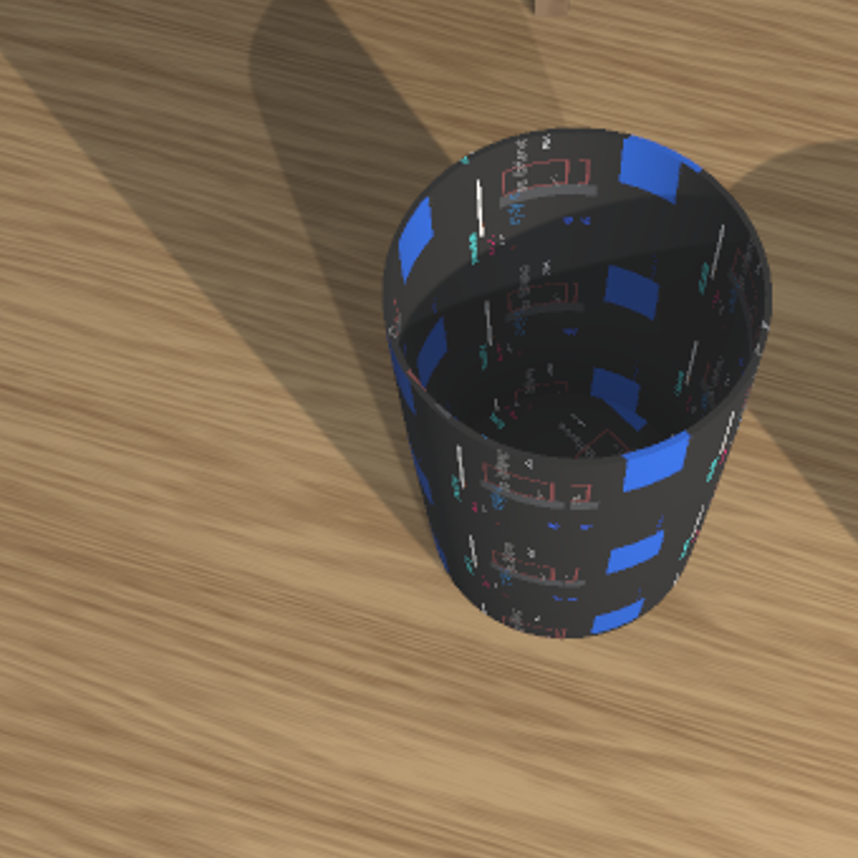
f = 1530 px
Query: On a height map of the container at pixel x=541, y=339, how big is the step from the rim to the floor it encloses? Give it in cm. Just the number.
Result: 11.5
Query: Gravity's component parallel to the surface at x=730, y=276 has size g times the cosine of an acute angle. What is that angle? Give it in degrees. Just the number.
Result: 1
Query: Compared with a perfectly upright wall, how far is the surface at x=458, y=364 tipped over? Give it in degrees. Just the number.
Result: 2
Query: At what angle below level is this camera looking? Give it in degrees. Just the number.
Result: 64
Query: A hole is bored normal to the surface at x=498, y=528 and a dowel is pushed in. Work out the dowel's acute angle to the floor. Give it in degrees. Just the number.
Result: 1
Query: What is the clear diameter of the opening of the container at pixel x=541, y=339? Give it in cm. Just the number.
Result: 7.6
